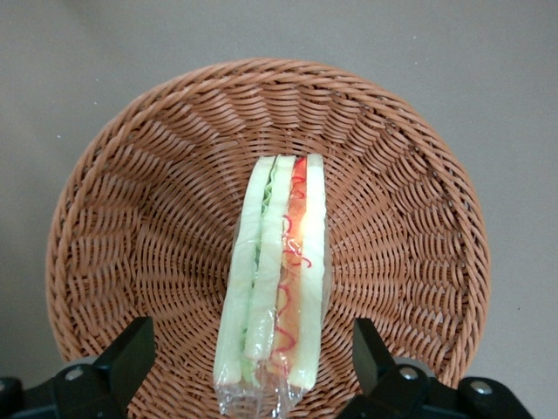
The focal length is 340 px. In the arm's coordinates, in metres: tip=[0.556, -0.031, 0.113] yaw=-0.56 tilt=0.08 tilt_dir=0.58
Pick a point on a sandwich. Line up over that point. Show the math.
Sandwich: pixel (277, 279)
Spot straight below the gripper: (256, 322)
Offset right in the image ~ 0.011 m
Offset up in the image ~ 0.019 m
Image right, in the arm's axes = (cos(yaw), sin(yaw)) = (cos(-0.56), sin(-0.56)) = (0.847, -0.531)
Image up, in the arm's axes = (-sin(yaw), cos(yaw)) = (0.531, 0.847)
Move = offset right * image right + offset up * image up = 0.011 * (0.847, -0.531) + 0.019 * (0.531, 0.847) = (0.019, 0.010) m
New position = tip + move = (0.556, -0.031) + (0.019, 0.010) = (0.575, -0.021) m
Distance to move = sqrt(0.019**2 + 0.010**2) = 0.021 m
Lined up before moving (within 0.02 m)? 0.021 >= 0.02, so no
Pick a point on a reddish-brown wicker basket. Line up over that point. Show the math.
Reddish-brown wicker basket: pixel (131, 201)
Spot straight below the gripper: (256, 322)
Offset right in the image ~ -0.093 m
Offset up in the image ~ 0.055 m
Image right, in the arm's axes = (cos(yaw), sin(yaw)) = (cos(-0.56), sin(-0.56)) = (0.847, -0.531)
Image up, in the arm's axes = (-sin(yaw), cos(yaw)) = (0.531, 0.847)
Move = offset right * image right + offset up * image up = -0.093 * (0.847, -0.531) + 0.055 * (0.531, 0.847) = (-0.050, 0.096) m
New position = tip + move = (0.556, -0.031) + (-0.050, 0.096) = (0.506, 0.065) m
Distance to move = sqrt((-0.050)**2 + 0.096**2) = 0.108 m
Lined up before moving (within 0.02 m)? 0.108 >= 0.02, so no
